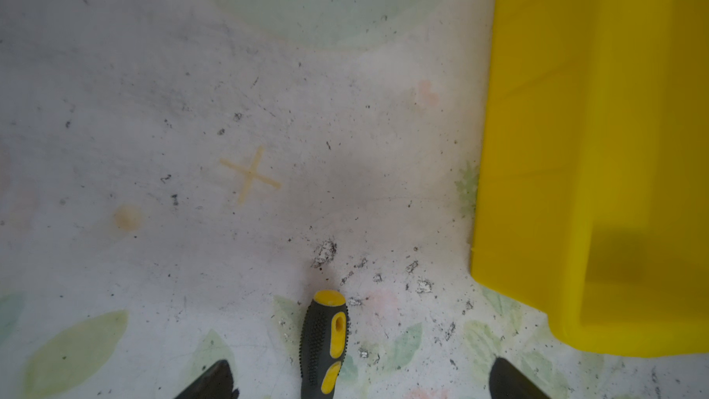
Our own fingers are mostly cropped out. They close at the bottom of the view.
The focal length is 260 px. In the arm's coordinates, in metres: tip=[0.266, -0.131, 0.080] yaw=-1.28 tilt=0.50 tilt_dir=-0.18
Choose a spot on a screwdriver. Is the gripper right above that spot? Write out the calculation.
Screwdriver: pixel (326, 320)
Where the gripper would land: (339, 324)
Error right in the picture ≈ -0.007 m
Error up in the picture ≈ 0.003 m
Picture right, in the arm's axes = (cos(yaw), sin(yaw)) = (cos(-1.28), sin(-1.28)) = (0.287, -0.958)
Picture up, in the arm's axes = (-sin(yaw), cos(yaw)) = (0.958, 0.287)
Move = error right · picture right + error up · picture up = -0.007 · (0.287, -0.958) + 0.003 · (0.958, 0.287) = (0.001, 0.008) m
Target = tip + move = (0.266, -0.131) + (0.001, 0.008) = (0.267, -0.123) m
Distance to move = √(0.001² + 0.008²) = 0.008 m
Lined up (within 0.02 m)? 0.008 < 0.02, so yes
